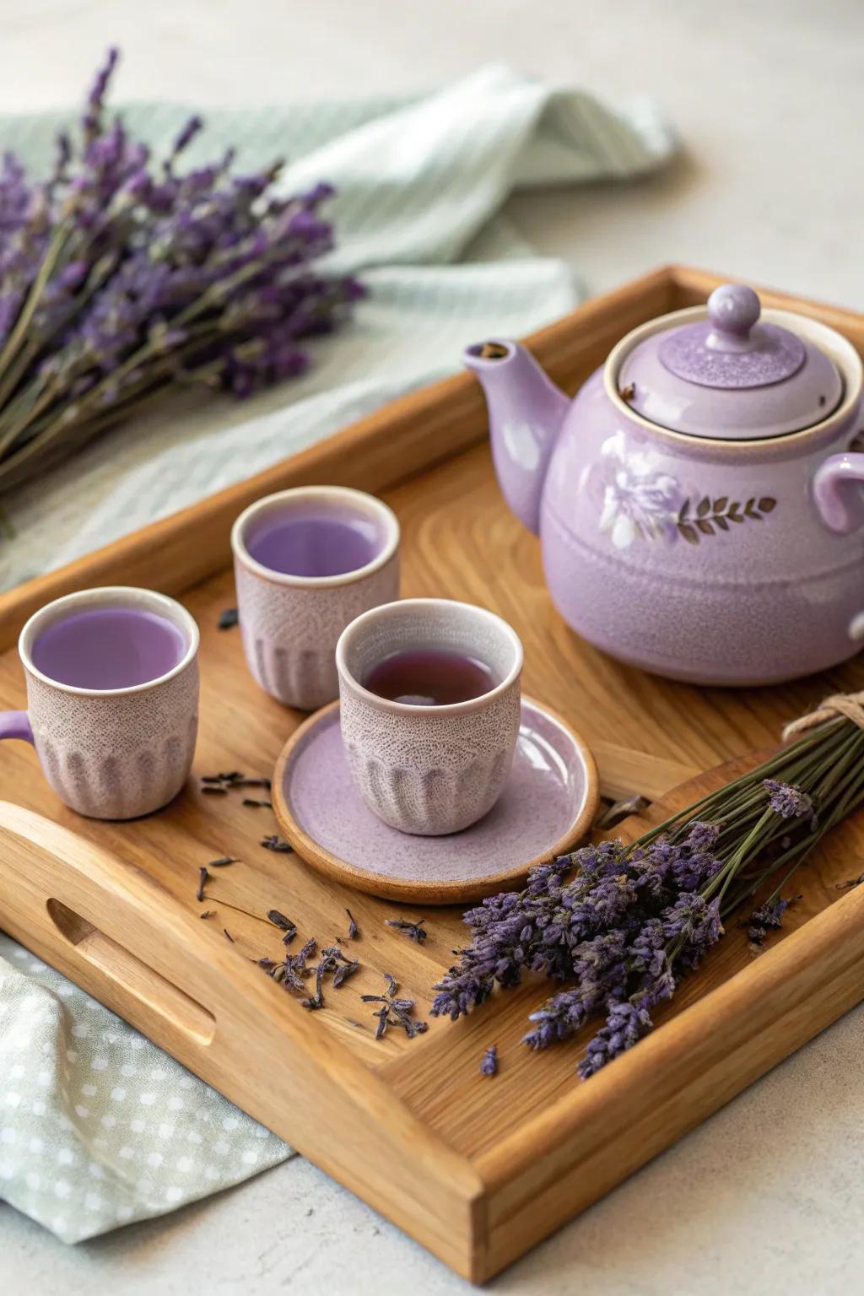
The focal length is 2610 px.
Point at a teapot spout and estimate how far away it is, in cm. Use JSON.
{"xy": [520, 421], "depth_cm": 108.9}
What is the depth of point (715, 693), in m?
1.077
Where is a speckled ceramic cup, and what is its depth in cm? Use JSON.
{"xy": [429, 739], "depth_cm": 94.6}
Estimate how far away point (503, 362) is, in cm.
108.8
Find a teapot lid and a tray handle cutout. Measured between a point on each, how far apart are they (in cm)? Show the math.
Teapot lid: pixel (730, 375), depth ≈ 101.7 cm
Tray handle cutout: pixel (132, 974), depth ≈ 95.0 cm
Gap in the image plane ≈ 31.8 cm
Depth gap = 101.7 - 95.0 = 6.7 cm
Straight-line distance = sqrt(gap in the image plane^2 + depth gap^2) = sqrt(31.8^2 + 6.7^2) = 32.5 cm
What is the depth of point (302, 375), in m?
1.425
